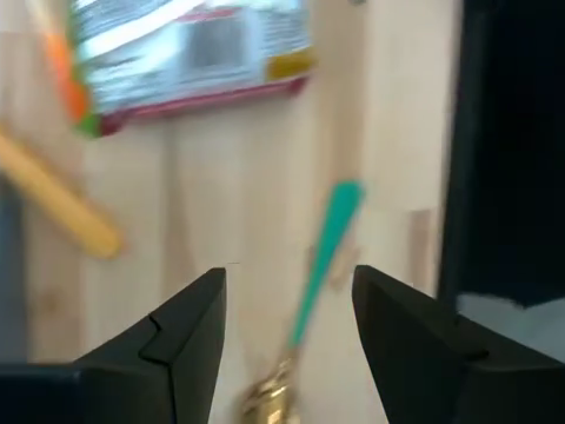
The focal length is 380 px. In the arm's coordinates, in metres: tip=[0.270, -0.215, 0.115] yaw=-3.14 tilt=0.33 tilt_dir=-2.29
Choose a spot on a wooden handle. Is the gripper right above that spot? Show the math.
Wooden handle: at (42, 190)
Spot straight below the gripper: (228, 225)
Error right in the picture ~ -0.102 m
Error up in the picture ~ 0.023 m
Picture right, in the arm's axes = (cos(yaw), sin(yaw)) = (cos(-3.14), sin(-3.14)) = (-1.000, -0.002)
Picture up, in the arm's axes = (-sin(yaw), cos(yaw)) = (0.002, -1.000)
Move = error right * picture right + error up * picture up = -0.102 * (-1.000, -0.002) + 0.023 * (0.002, -1.000) = (0.102, -0.023) m
Goal = tip + move = (0.270, -0.215) + (0.102, -0.023) = (0.372, -0.238) m
Length of the move = sqrt(0.102**2 + (-0.023)**2) = 0.105 m
Lined up (within 0.02 m)? 0.105 >= 0.02, so no
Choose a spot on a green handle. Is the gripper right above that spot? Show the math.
Green handle: at (314, 273)
Spot straight below the gripper: (228, 225)
Error right in the picture ~ 0.057 m
Error up in the picture ~ -0.033 m
Picture right, in the arm's axes = (cos(yaw), sin(yaw)) = (cos(-3.14), sin(-3.14)) = (-1.000, -0.002)
Picture up, in the arm's axes = (-sin(yaw), cos(yaw)) = (0.002, -1.000)
Move = error right * picture right + error up * picture up = 0.057 * (-1.000, -0.002) + (-0.033) * (0.002, -1.000) = (-0.057, 0.033) m
Goal = tip + move = (0.270, -0.215) + (-0.057, 0.033) = (0.213, -0.182) m
Length of the move = sqrt((-0.057)**2 + 0.033**2) = 0.066 m
Lined up (within 0.02 m)? 0.066 >= 0.02, so no
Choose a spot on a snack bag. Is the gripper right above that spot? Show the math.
Snack bag: at (188, 48)
Spot straight below the gripper: (228, 225)
Error right in the picture ~ -0.024 m
Error up in the picture ~ 0.088 m
Picture right, in the arm's axes = (cos(yaw), sin(yaw)) = (cos(-3.14), sin(-3.14)) = (-1.000, -0.002)
Picture up, in the arm's axes = (-sin(yaw), cos(yaw)) = (0.002, -1.000)
Move = error right * picture right + error up * picture up = -0.024 * (-1.000, -0.002) + 0.088 * (0.002, -1.000) = (0.024, -0.088) m
Goal = tip + move = (0.270, -0.215) + (0.024, -0.088) = (0.294, -0.303) m
Length of the move = sqrt(0.024**2 + (-0.088)**2) = 0.091 m
Lined up (within 0.02 m)? 0.091 >= 0.02, so no
